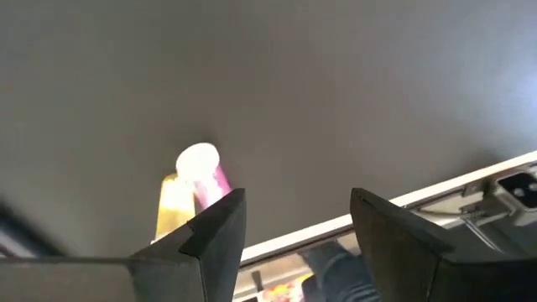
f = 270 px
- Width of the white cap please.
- 2.7 cm
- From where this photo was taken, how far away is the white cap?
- 17.6 cm
